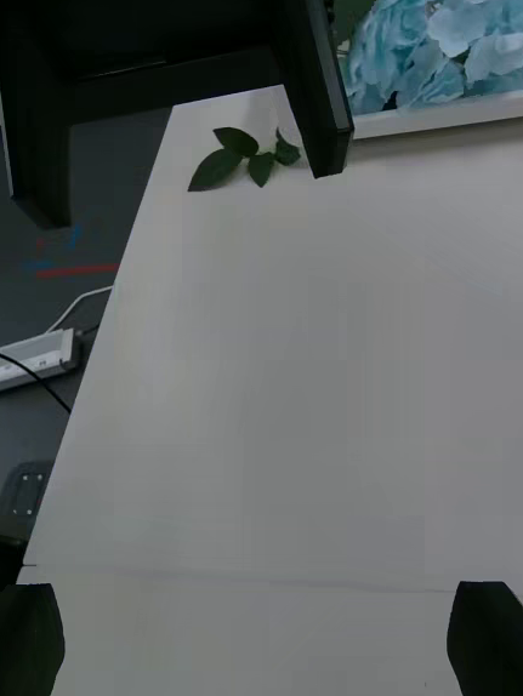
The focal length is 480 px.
| the spot at (398, 131) depth value (inches) | 20.3 |
| the spot at (41, 560) distance from lens (inches) | 13.8 |
| camera-nearest of the spot at (114, 155) and the spot at (29, 157) | spot at (29, 157) |
| distance from the spot at (114, 155) to the spot at (291, 355) (inches) | 82.5 |
| front-most of the spot at (482, 89), the spot at (291, 355) | spot at (291, 355) |
